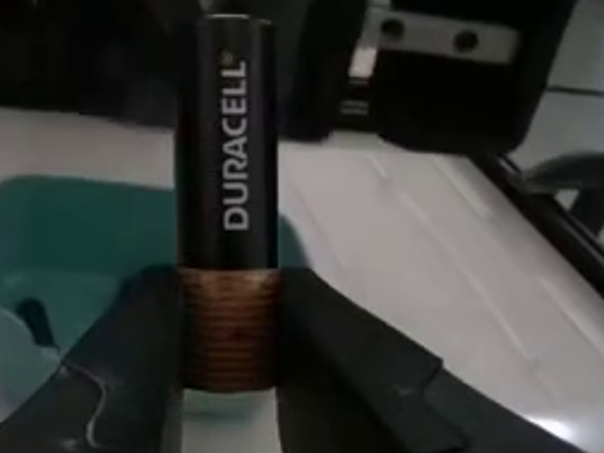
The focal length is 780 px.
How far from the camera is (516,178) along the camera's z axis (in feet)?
2.028

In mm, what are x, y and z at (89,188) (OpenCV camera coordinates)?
(-105, -19, 376)

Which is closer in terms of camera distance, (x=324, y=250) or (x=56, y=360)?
(x=56, y=360)

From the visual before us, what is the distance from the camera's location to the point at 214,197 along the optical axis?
0.099m

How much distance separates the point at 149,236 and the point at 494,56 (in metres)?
0.231

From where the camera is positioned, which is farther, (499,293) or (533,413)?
(499,293)

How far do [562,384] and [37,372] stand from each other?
0.948 feet

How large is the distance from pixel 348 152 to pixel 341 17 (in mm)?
433

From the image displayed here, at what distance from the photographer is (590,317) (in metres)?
0.525

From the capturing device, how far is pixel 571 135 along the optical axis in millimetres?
3083

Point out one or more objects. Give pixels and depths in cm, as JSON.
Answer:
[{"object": "black battery", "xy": [236, 200], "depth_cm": 9.9}]

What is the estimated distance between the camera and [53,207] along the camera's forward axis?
14.76 inches

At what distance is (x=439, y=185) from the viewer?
0.614 meters

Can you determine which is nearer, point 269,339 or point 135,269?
point 269,339

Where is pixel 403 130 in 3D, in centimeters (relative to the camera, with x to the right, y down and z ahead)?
(2.6, -2.6, 22.0)

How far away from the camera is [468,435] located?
2.63 inches

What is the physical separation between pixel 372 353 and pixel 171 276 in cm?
3.1

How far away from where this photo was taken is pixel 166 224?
395 millimetres
